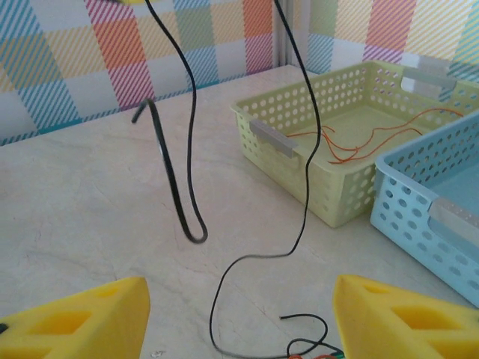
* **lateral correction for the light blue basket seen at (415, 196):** right
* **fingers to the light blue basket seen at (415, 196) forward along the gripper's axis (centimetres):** 14.6
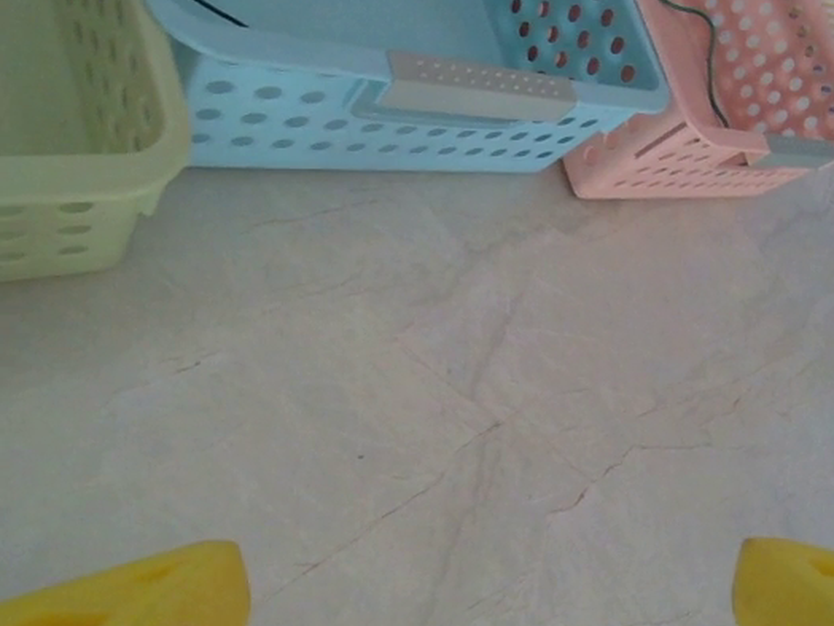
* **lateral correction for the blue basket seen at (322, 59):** left
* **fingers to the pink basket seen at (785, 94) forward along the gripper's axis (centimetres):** 38.9
